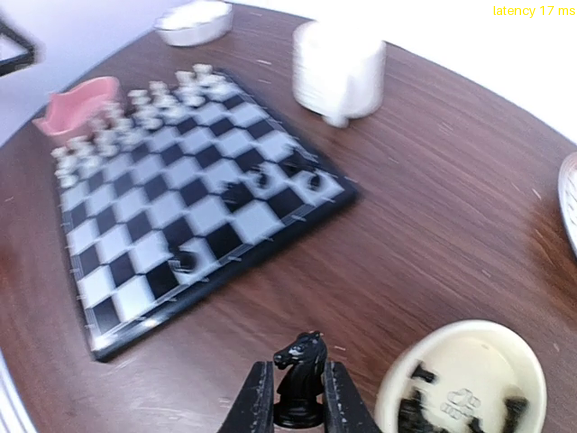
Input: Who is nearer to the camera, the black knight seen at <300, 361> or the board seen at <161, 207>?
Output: The black knight is nearer the lens.
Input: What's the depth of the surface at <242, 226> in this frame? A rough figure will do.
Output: The depth is 0.26 meters.
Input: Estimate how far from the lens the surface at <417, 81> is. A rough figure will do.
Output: The surface at <417, 81> sits about 0.38 meters away.
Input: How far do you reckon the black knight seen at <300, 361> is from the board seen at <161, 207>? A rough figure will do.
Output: Close to 0.23 meters.
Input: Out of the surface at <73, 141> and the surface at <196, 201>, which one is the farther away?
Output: the surface at <73, 141>
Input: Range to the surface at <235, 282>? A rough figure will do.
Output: The depth is 0.25 meters.
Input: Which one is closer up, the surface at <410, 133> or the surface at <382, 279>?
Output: The surface at <382, 279>.
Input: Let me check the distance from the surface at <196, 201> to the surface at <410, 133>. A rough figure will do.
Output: It's about 0.25 meters.
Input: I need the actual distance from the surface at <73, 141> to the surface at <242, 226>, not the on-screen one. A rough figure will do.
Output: roughly 0.27 meters
